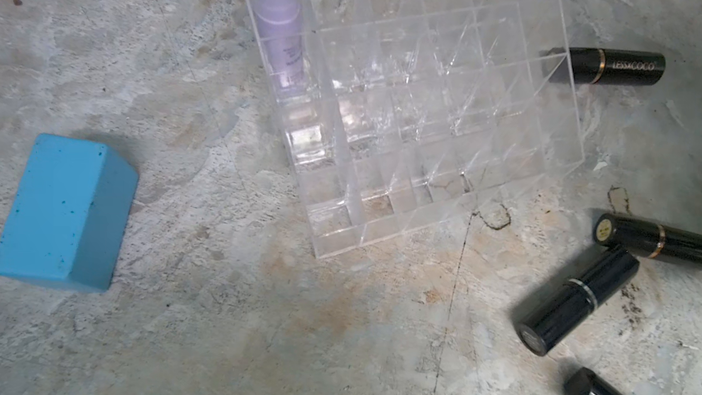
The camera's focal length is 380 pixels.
Operator: How long is the blue block at (66, 213) please?
A) 6 centimeters B) 11 centimeters C) 41 centimeters D) 21 centimeters
Robot: A
Operator: please estimate depth for the stone table at (336, 375)
A) 3 centimeters B) 5 centimeters C) 18 centimeters D) 10 centimeters
Robot: C
Operator: Pick the farther one: the organizer at (432, 104) or the lavender tube at (275, 1).
A) the organizer B) the lavender tube
Robot: A
Operator: Give me the depth of the blue block at (66, 213).
A) 11 centimeters B) 15 centimeters
Robot: B
Operator: Next, the distance between the blue block at (66, 213) and the stone table at (336, 375).
A) 7 centimeters B) 13 centimeters C) 48 centimeters D) 25 centimeters
Robot: B
